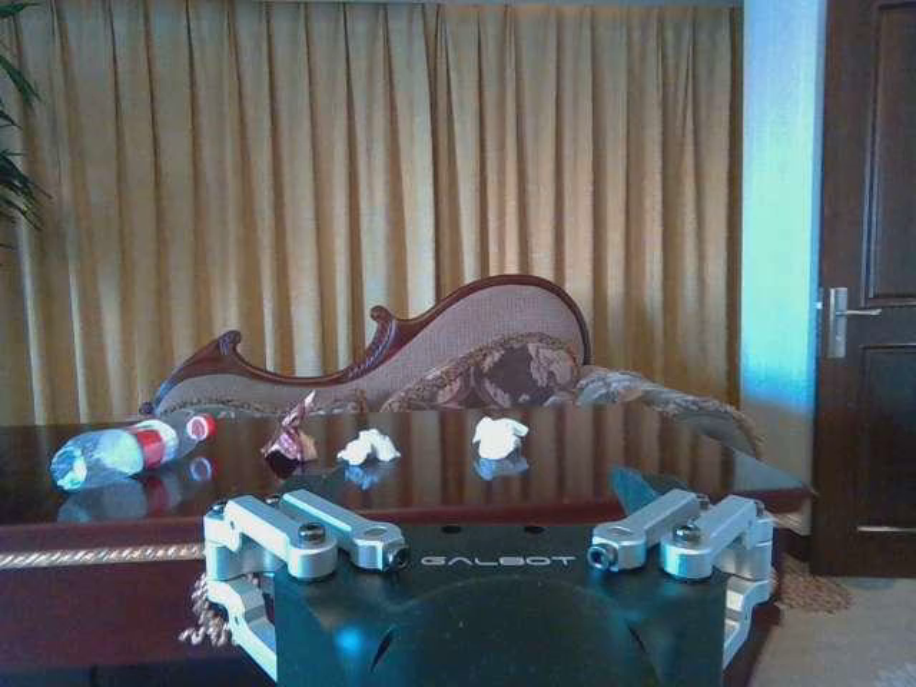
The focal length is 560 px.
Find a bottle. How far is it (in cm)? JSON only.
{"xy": [96, 458], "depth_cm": 59.9}
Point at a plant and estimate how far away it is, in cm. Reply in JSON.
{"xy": [23, 192], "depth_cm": 211.3}
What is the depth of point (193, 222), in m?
2.56
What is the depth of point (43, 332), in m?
2.53
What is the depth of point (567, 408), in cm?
97.0
